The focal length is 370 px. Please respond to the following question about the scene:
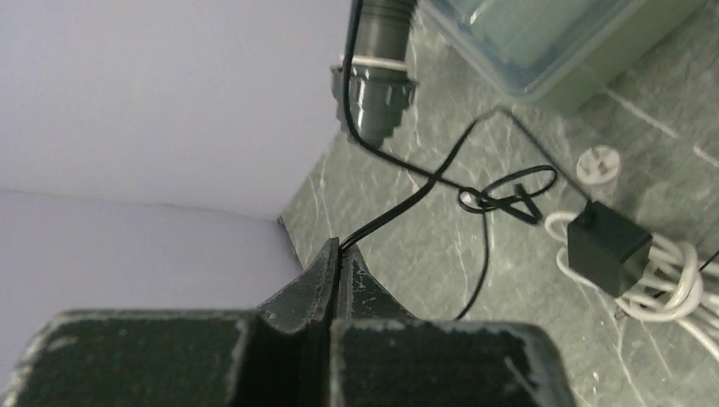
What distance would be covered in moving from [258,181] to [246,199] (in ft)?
0.171

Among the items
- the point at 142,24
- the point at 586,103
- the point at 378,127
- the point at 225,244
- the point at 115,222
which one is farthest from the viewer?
the point at 225,244

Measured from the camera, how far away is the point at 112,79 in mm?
450

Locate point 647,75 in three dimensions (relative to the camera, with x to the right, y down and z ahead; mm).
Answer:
(270, -122, 338)

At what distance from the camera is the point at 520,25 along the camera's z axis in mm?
270

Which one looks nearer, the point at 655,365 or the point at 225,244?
the point at 655,365

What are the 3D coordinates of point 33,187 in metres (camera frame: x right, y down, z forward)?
(-0.460, -0.026, 0.512)

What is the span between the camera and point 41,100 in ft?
1.431

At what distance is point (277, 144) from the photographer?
0.630 metres

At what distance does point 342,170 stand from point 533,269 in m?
0.348

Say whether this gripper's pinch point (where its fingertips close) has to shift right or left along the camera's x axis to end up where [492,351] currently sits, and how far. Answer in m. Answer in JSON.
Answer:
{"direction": "right", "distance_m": 0.018}

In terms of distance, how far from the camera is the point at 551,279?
377 millimetres

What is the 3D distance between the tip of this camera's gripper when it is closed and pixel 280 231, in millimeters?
636

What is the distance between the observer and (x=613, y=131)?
35.2cm

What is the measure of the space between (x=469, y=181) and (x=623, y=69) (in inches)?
7.43

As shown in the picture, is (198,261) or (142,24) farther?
(198,261)

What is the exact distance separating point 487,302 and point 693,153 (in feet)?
0.779

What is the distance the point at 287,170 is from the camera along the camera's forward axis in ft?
2.252

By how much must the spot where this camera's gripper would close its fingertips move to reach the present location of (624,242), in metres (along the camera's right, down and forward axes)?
(0.189, 0.008, 0.100)

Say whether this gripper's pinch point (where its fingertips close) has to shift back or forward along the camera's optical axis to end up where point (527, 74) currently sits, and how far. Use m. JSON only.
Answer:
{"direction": "forward", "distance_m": 0.153}

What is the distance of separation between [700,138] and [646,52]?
0.096m

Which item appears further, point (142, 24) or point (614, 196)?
point (142, 24)

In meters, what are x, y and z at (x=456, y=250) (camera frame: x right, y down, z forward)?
(0.123, 0.056, 0.459)

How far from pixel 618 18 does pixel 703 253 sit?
0.661 feet

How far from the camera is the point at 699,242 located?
30.0 centimetres

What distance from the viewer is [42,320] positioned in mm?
412

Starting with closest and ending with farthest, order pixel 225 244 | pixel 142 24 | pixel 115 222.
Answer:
pixel 142 24
pixel 115 222
pixel 225 244
